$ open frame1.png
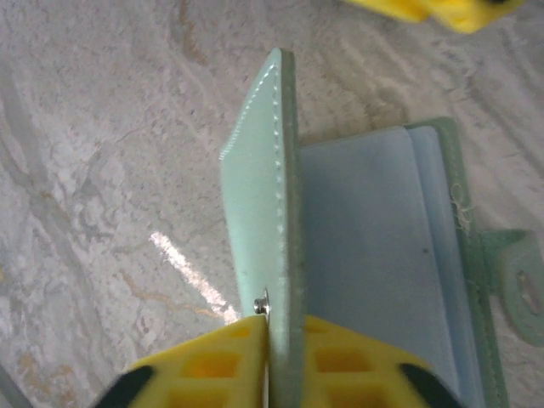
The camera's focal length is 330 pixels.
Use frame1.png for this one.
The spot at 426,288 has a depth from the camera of 12 cm.
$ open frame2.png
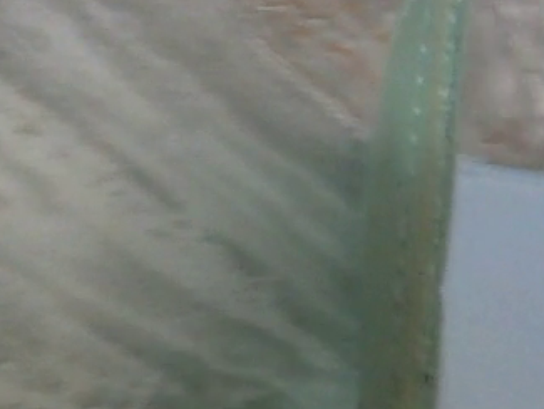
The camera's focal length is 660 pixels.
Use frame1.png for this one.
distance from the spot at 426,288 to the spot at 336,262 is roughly 3 cm
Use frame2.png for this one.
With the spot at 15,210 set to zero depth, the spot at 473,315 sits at 4 cm.
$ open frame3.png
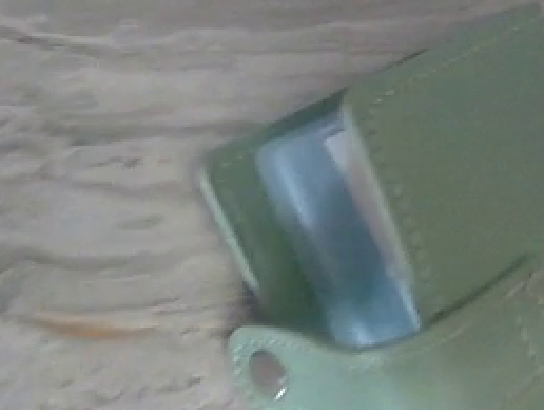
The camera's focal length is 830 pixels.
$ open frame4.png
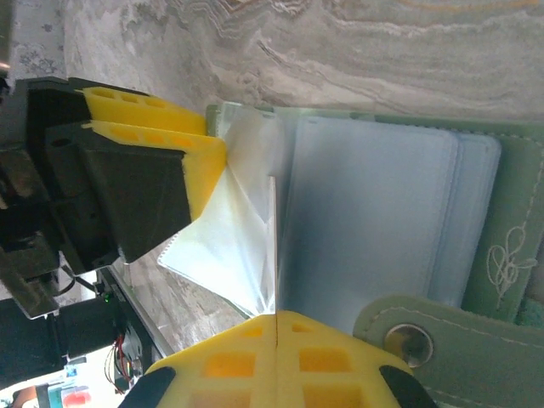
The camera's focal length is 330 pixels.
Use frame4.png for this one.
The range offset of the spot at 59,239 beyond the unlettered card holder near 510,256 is 5 cm.
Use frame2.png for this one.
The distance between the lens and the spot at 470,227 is 14 cm.
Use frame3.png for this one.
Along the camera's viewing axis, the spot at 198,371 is 18 cm out.
